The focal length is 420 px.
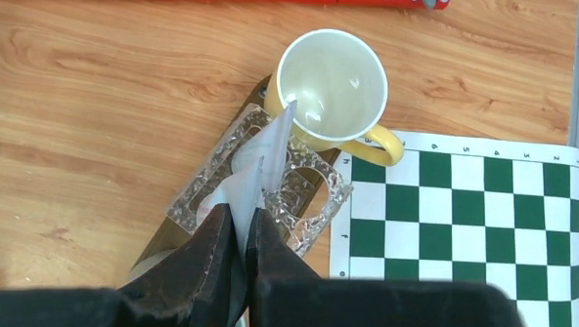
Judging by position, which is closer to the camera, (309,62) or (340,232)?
(309,62)

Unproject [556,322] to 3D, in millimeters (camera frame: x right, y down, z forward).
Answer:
(279, 167, 458)

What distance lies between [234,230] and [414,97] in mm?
377

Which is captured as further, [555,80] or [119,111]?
[555,80]

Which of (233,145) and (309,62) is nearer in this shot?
(233,145)

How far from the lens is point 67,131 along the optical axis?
1.202 feet

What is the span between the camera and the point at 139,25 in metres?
0.394

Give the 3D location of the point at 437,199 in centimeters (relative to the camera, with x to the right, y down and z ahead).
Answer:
(15.2, 3.7, 44.4)

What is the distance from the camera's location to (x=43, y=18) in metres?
0.374

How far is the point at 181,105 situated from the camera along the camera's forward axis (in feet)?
1.294

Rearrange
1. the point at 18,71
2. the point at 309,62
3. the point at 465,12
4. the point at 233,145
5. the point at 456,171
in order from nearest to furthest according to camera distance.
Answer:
the point at 233,145, the point at 309,62, the point at 18,71, the point at 456,171, the point at 465,12

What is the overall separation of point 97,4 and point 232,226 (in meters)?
0.358

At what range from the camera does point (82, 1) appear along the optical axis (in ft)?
1.261

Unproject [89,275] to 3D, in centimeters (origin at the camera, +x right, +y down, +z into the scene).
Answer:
(-17.6, 9.9, 35.5)

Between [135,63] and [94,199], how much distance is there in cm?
13.3

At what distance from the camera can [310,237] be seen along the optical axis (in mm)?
300

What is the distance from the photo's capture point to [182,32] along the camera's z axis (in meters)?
0.404

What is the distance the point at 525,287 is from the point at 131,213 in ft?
1.336

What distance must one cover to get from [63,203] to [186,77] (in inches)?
6.35

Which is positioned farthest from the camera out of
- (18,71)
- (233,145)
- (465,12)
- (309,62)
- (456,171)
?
(465,12)

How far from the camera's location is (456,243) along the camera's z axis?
44.2 cm

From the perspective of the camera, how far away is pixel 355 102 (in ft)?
1.103

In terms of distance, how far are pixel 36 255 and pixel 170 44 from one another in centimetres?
22.8
